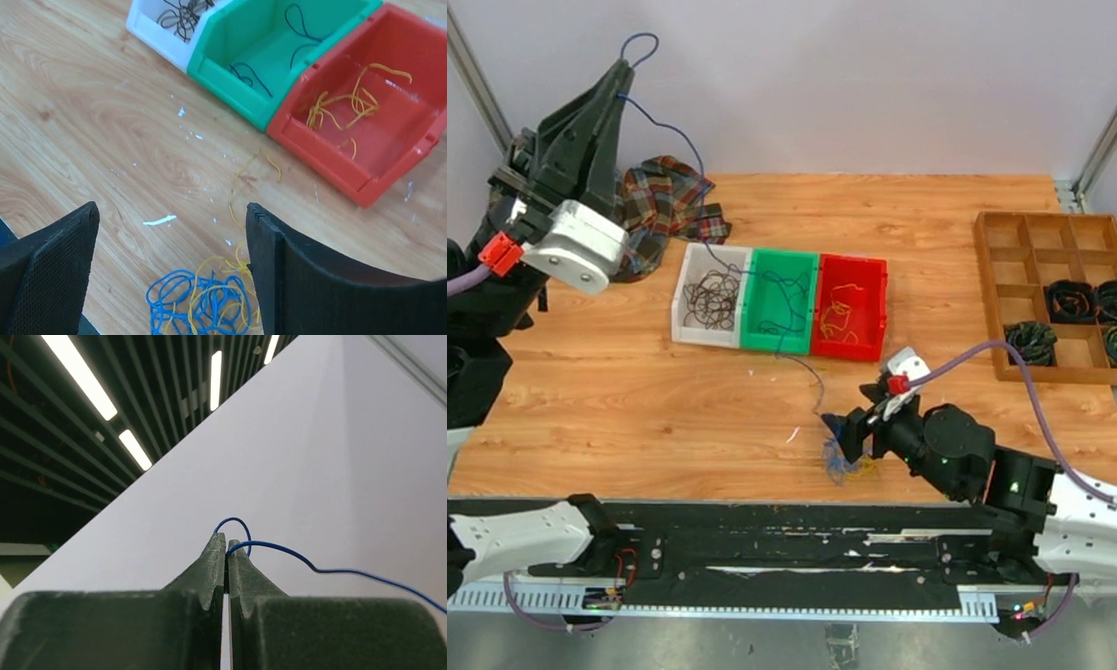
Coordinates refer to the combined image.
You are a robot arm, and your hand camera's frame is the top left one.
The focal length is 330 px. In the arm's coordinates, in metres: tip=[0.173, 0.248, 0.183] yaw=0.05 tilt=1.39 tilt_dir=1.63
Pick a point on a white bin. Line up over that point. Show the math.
White bin: pixel (158, 40)
Spot straight below the gripper: (196, 284)
Offset right in the image ≈ -0.040 m
Offset up in the image ≈ 0.281 m
Image right, in the arm's axes = (cos(yaw), sin(yaw)) = (cos(0.05), sin(0.05)) = (0.999, 0.050)
Image up, in the arm's axes = (-sin(yaw), cos(yaw)) = (-0.050, 0.999)
Move = offset right × image right + offset up × image up = -0.040 × (0.999, 0.050) + 0.281 × (-0.050, 0.999) = (-0.054, 0.279) m
Goal = tip + move = (0.173, 0.248) + (-0.054, 0.279) = (0.119, 0.527) m
Distance to move = √((-0.054)² + 0.279²) = 0.284 m
Lined up before moving (within 0.02 m)? 0.284 ≥ 0.02, so no
